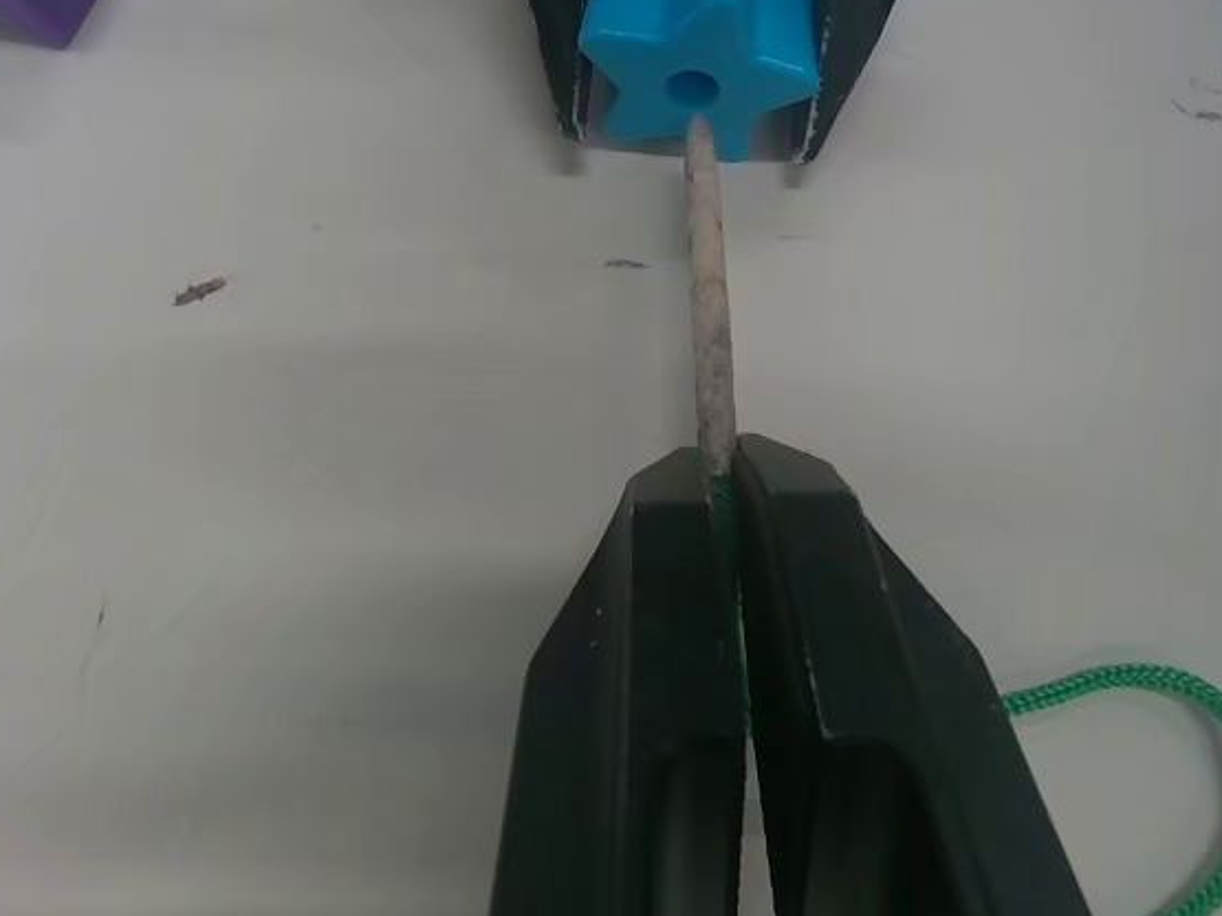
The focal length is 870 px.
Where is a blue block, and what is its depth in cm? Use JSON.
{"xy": [699, 18], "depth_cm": 10.7}
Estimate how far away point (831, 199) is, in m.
0.129
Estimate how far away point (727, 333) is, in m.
0.111
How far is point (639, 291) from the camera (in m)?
0.122
